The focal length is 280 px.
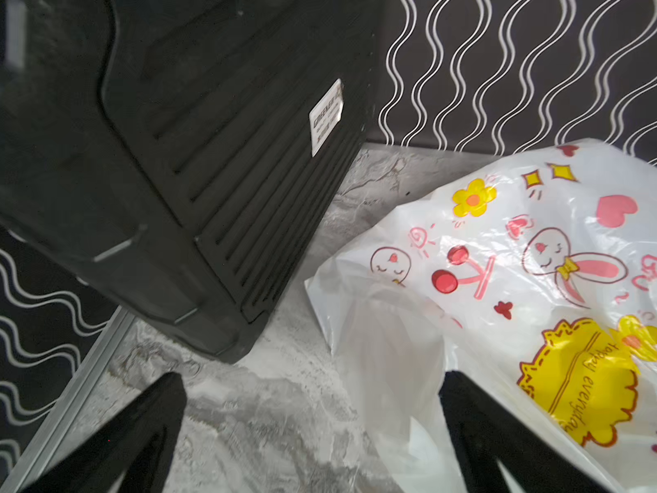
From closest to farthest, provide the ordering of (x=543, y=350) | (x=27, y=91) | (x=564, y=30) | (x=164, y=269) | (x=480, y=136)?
(x=27, y=91) < (x=164, y=269) < (x=543, y=350) < (x=564, y=30) < (x=480, y=136)

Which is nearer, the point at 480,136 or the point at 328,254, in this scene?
the point at 328,254

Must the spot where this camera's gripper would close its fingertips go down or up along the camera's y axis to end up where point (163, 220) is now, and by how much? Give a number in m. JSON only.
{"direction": "up", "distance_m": 0.056}

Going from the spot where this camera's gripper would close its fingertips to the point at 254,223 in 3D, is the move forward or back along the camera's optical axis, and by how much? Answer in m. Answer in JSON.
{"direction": "forward", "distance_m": 0.079}

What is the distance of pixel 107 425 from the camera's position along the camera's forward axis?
0.070 metres

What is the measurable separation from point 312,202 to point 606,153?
0.266 m

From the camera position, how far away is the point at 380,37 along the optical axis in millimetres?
335

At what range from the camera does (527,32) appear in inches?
12.18

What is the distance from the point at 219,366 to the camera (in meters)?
0.261

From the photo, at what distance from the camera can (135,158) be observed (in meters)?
0.093

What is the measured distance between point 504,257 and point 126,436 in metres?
0.308

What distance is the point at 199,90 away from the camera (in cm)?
10.8

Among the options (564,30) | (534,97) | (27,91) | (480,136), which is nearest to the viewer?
(27,91)

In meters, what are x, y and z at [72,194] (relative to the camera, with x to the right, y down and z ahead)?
(-0.084, -0.016, 0.085)

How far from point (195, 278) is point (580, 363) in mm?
298

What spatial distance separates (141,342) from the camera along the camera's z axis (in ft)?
0.897

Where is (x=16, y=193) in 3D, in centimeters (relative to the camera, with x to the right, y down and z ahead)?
(-9.5, -1.5, 7.8)

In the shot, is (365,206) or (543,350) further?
(365,206)

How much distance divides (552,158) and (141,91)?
1.070 feet

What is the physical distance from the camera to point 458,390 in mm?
91

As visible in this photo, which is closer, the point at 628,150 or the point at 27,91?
the point at 27,91

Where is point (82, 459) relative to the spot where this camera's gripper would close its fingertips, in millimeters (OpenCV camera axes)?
(-50, -1, -36)

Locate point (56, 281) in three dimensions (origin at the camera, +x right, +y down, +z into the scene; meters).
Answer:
(-0.250, 0.030, 0.240)

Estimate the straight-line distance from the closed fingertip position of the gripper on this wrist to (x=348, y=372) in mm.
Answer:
150

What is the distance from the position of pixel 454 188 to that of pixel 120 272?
286mm

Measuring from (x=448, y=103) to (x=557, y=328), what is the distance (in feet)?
0.936

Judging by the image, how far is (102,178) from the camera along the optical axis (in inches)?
3.44
